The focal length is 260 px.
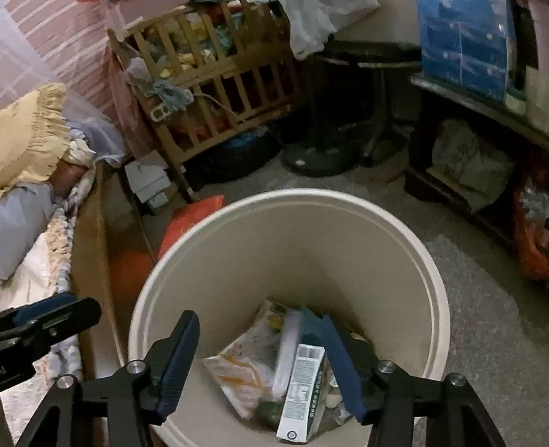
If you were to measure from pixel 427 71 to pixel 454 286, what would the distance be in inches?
24.17

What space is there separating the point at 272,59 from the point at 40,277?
3.639 ft

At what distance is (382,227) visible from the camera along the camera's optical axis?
22.2 centimetres

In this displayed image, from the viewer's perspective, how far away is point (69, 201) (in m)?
0.403

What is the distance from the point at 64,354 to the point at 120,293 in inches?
4.22

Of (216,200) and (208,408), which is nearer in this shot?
(208,408)

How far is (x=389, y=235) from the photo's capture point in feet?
0.712

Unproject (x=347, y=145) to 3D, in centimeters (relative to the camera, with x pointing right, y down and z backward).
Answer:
(33.2, -36.0, -110.5)

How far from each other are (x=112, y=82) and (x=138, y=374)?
1.600 m

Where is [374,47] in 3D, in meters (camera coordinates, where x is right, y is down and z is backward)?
(0.358, -0.627, -0.697)

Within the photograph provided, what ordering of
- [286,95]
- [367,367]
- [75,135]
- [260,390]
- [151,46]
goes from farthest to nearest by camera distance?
1. [286,95]
2. [151,46]
3. [75,135]
4. [260,390]
5. [367,367]

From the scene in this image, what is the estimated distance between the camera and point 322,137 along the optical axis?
3.638 ft

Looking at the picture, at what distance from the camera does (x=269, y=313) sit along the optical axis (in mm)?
338

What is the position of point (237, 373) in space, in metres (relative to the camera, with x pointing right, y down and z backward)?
(-0.043, 0.183, -0.273)

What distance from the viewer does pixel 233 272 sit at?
0.974 ft

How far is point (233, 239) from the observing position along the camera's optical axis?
281 mm

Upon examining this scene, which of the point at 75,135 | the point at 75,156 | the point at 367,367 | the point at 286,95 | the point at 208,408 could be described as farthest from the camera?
the point at 286,95

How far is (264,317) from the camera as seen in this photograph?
1.083ft

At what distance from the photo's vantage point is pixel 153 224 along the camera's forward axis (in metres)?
1.035

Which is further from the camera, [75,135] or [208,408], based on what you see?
[75,135]

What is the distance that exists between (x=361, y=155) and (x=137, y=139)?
3.935ft

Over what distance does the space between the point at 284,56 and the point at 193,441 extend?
1.239 m

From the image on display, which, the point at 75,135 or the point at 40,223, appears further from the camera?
the point at 75,135
